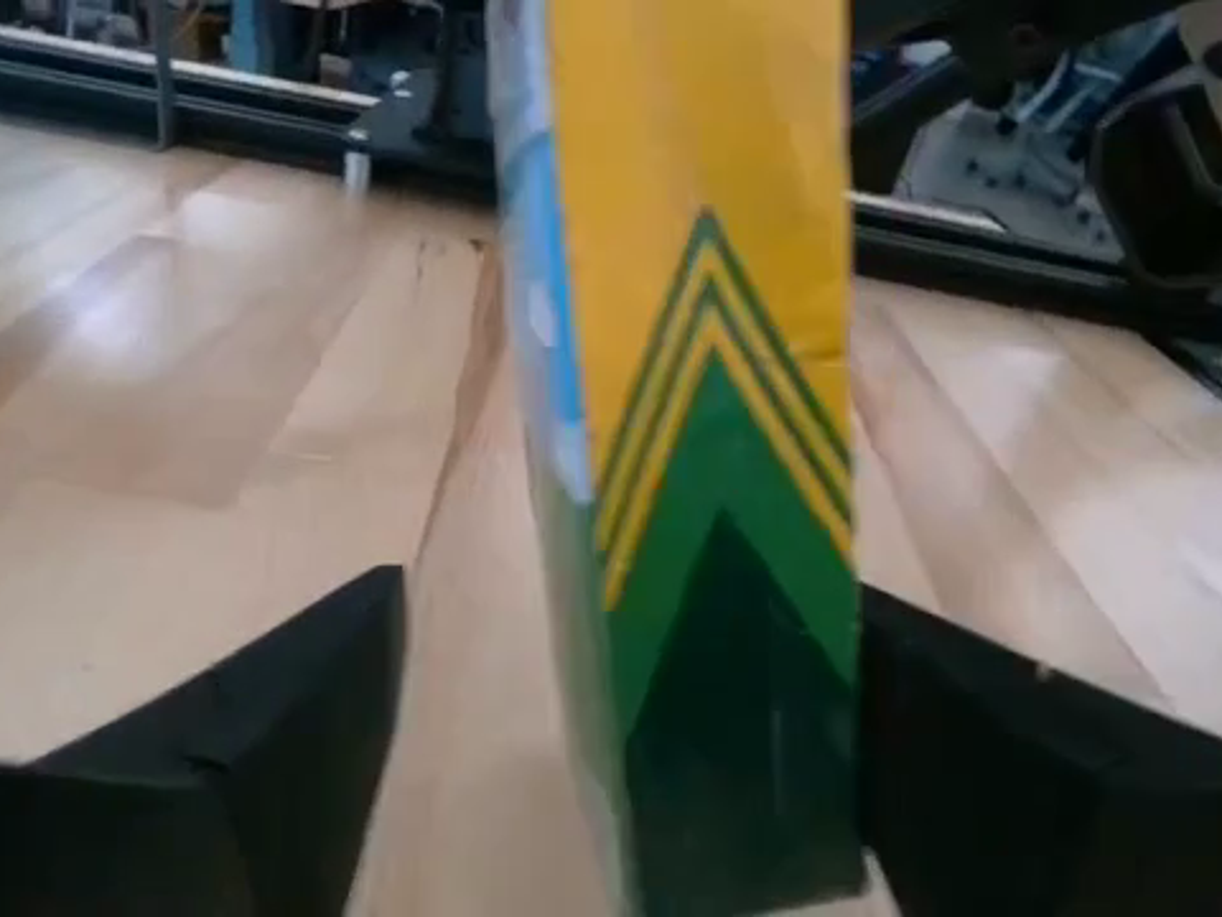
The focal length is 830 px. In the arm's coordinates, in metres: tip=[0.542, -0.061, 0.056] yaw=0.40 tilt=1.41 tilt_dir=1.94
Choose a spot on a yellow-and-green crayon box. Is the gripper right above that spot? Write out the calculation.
Yellow-and-green crayon box: at (668, 100)
Going straight down, the gripper lands at: (542, 868)
Gap right in the image ≈ -0.009 m, ignoring height (the point only appears right of the landing spot because of the viewpoint)
Gap up in the image ≈ -0.010 m, ignoring height (the point only appears above the landing spot because of the viewpoint)
Image right, in the arm's axes = (cos(yaw), sin(yaw)) = (cos(0.40), sin(0.40)) = (0.921, 0.389)
Image up, in the arm's axes = (-sin(yaw), cos(yaw)) = (-0.389, 0.921)
Move = gap right · image right + gap up · image up = -0.009 · (0.921, 0.389) + (-0.010) · (-0.389, 0.921) = (-0.004, -0.013) m
Target = tip + move = (0.542, -0.061) + (-0.004, -0.013) = (0.538, -0.074) m
Length of the move = √((-0.004)² + (-0.013)²) = 0.014 m
Lined up (within 0.02 m)? 0.014 < 0.02, so yes
